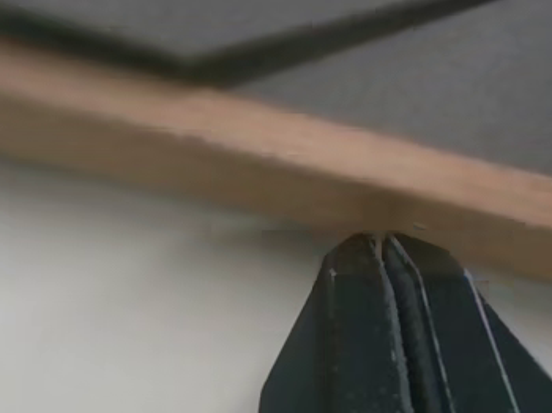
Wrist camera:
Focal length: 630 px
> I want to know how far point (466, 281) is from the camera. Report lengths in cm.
7.5 cm.
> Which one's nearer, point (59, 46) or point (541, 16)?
Point (59, 46).
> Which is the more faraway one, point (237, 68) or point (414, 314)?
Point (237, 68).
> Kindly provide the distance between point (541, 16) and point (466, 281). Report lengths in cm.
7.1 cm.
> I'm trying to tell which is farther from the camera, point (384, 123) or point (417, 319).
Point (384, 123).
